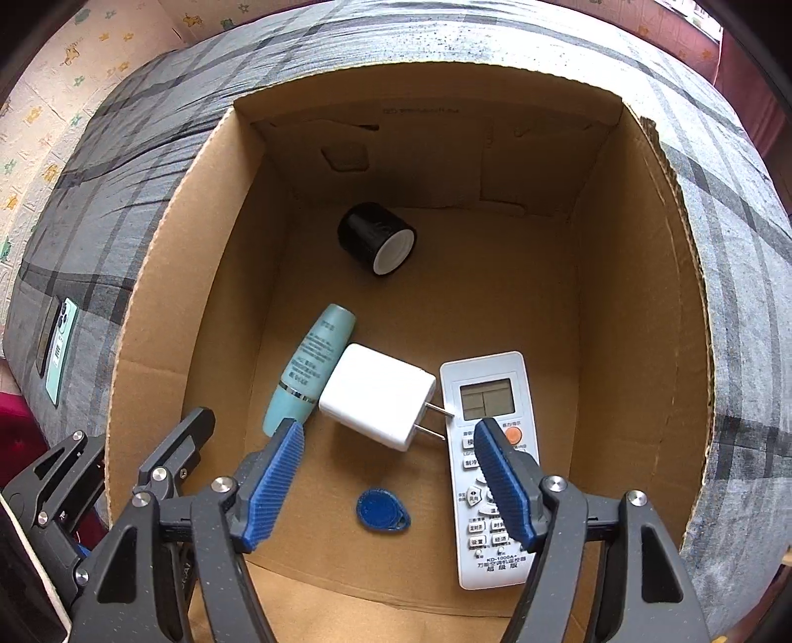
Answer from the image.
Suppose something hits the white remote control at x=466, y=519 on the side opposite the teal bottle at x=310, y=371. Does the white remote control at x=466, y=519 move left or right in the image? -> left
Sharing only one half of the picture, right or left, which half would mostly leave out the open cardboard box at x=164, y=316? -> right
